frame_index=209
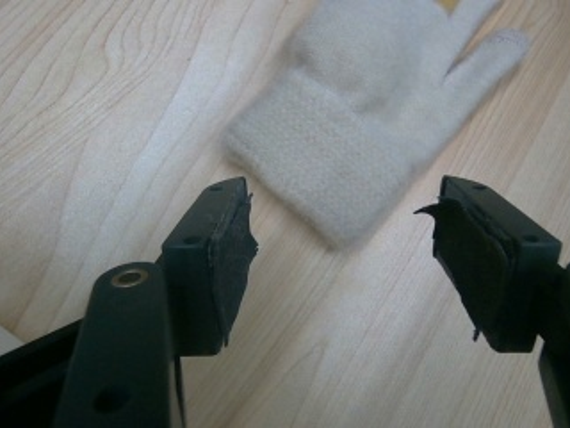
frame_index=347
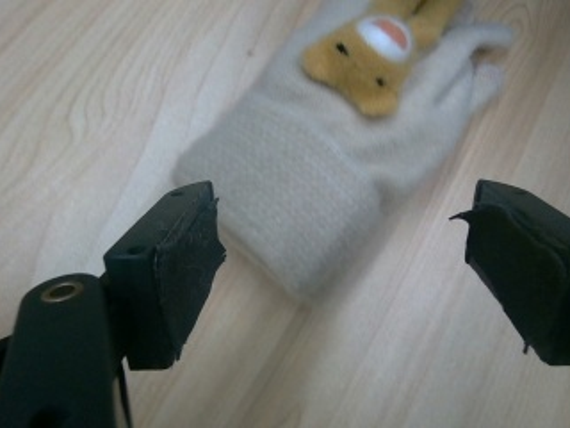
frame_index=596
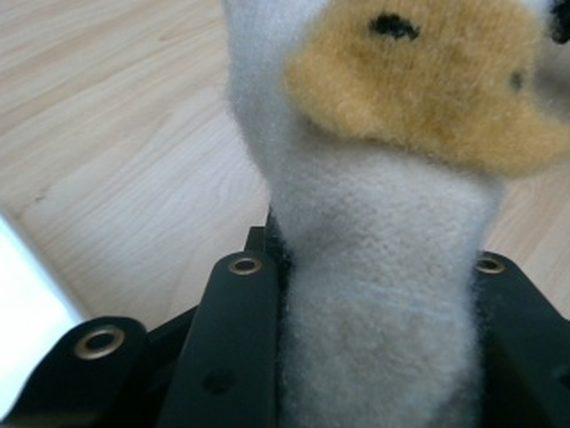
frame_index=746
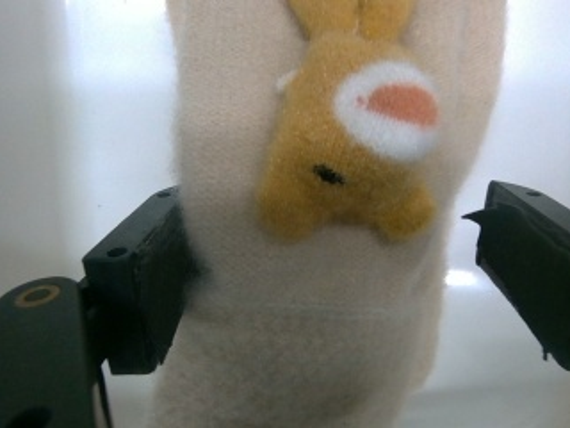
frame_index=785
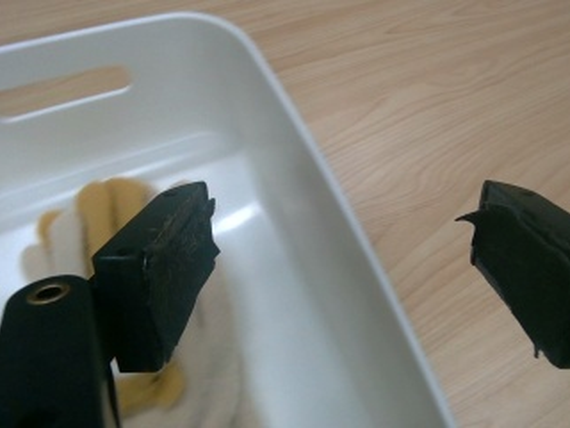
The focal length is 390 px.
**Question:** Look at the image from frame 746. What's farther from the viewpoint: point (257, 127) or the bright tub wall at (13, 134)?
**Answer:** The bright tub wall at (13, 134).

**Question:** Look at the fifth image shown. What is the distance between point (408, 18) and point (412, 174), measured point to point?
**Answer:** ~165 millimetres.

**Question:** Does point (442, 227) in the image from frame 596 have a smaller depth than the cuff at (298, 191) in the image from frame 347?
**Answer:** Yes.

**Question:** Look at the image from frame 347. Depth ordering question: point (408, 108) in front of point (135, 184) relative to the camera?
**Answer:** Yes.

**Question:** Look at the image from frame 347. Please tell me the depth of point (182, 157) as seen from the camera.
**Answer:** ~164 millimetres.

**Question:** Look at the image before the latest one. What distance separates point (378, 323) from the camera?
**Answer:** ~85 millimetres.

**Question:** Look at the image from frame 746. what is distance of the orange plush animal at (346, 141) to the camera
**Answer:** ~69 millimetres.

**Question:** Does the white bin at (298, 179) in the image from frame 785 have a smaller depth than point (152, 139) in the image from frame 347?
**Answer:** No.

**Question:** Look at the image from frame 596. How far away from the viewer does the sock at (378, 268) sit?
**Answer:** ~62 millimetres.

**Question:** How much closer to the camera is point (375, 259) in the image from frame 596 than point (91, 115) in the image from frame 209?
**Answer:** 116 millimetres.

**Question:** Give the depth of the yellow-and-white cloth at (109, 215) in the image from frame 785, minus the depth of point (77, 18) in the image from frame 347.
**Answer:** 38 millimetres.

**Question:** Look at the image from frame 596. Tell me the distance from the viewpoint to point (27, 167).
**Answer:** ~276 millimetres.

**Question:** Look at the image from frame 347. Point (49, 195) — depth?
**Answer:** ~179 millimetres.

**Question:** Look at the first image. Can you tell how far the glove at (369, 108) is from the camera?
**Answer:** ~174 millimetres.

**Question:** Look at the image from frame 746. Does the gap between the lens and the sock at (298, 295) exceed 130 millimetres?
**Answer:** No.

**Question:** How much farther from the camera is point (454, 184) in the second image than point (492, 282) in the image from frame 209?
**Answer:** 113 millimetres.

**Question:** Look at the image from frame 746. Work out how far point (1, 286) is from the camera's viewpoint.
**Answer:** ~143 millimetres.

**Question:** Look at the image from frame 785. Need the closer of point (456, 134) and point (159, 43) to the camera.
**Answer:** Point (159, 43).

